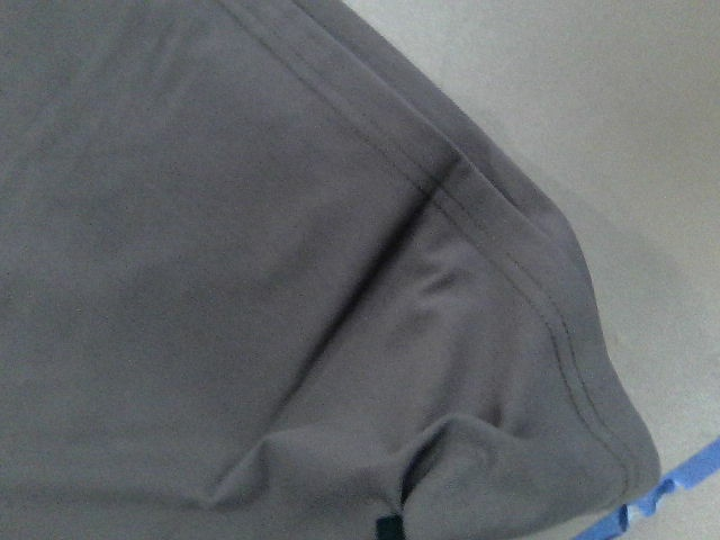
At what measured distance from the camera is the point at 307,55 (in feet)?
0.687

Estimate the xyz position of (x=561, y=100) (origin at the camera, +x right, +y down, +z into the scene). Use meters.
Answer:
(0.077, -0.064, 0.200)

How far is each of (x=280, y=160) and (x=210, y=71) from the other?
4.8 cm

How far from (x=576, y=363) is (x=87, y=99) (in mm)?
225

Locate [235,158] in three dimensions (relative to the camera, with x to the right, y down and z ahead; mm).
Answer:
(-52, -45, 214)

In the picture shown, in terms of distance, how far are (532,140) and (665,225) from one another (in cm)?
6.0

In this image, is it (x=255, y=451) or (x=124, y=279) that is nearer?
(x=255, y=451)

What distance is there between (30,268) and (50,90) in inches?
3.04

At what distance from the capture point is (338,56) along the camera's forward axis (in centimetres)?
20.8

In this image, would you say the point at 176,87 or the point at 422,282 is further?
the point at 176,87

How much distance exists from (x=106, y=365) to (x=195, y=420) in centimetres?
4.4

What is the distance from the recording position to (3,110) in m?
0.223

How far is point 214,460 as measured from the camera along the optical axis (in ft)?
0.647

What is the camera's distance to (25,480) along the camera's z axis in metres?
0.200

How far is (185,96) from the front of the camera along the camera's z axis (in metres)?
0.217

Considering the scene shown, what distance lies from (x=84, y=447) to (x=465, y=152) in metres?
0.188

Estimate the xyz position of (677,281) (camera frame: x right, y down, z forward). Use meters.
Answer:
(0.121, 0.005, 0.199)

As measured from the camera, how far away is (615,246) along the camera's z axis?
0.201 meters

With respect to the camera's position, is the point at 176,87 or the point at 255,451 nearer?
the point at 255,451

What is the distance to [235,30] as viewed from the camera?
215 mm

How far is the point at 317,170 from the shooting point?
0.683 feet
